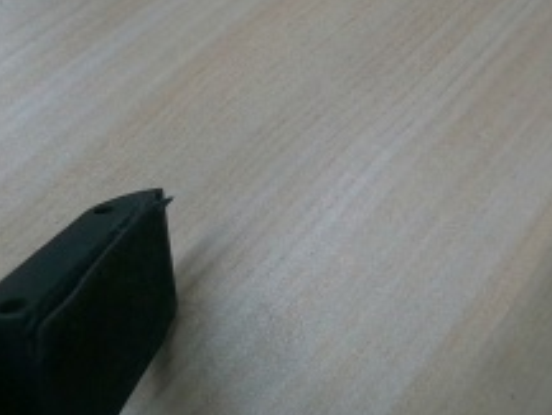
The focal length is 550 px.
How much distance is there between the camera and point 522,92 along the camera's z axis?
0.116m

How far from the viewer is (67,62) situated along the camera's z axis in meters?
0.135

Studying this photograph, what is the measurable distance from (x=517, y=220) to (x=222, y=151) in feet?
0.204

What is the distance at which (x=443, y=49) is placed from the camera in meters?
0.124

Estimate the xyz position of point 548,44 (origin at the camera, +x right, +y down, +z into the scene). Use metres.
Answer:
(0.064, -0.038, 0.121)

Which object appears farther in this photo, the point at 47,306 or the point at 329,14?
the point at 329,14

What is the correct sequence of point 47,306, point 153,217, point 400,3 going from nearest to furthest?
1. point 47,306
2. point 153,217
3. point 400,3

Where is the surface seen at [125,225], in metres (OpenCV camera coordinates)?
(-0.020, 0.002, 0.078)

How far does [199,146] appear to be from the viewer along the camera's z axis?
12.0 cm

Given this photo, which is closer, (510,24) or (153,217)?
(153,217)

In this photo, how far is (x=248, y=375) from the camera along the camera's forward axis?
0.323ft

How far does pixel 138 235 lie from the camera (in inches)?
3.16

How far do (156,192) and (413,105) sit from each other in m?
0.060

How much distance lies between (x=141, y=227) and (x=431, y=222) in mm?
55

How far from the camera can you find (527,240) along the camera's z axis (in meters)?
0.101

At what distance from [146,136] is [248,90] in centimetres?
2.4

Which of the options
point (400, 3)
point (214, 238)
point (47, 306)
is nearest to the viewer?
point (47, 306)

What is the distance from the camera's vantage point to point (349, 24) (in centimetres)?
13.0

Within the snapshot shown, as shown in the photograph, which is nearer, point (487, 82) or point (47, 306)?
point (47, 306)

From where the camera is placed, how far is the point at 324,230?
108 mm

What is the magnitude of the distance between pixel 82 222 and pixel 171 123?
0.160 feet

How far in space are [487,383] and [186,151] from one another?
0.074 m

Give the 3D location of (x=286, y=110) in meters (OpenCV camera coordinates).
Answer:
(0.003, -0.021, 0.121)
